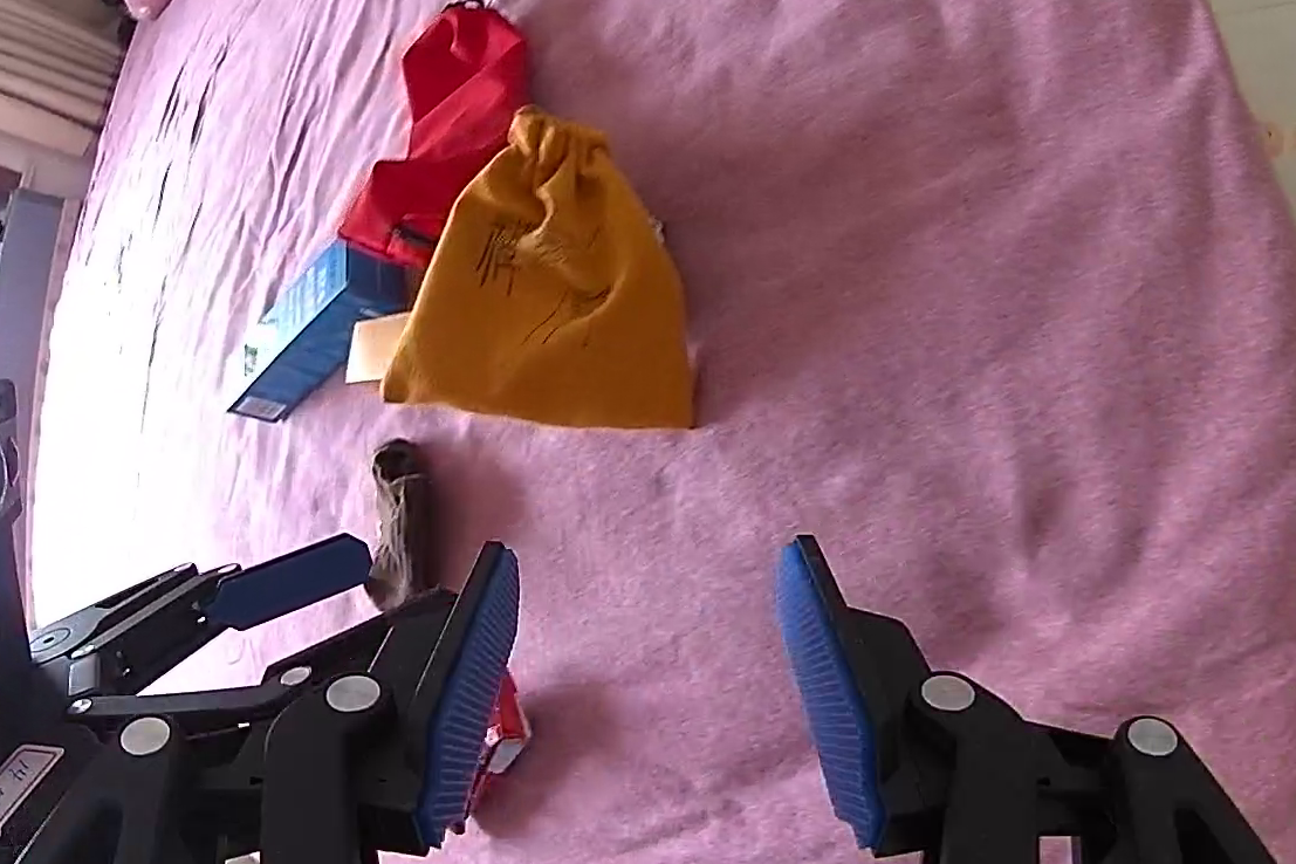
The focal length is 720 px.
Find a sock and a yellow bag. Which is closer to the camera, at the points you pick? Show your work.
Sock: pixel (405, 514), depth ~ 35.0 cm
Yellow bag: pixel (544, 292), depth ~ 28.8 cm
Depths: 28.8 < 35.0
Closer: yellow bag
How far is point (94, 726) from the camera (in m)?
0.111
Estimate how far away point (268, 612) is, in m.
0.201
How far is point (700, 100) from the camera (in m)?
0.327
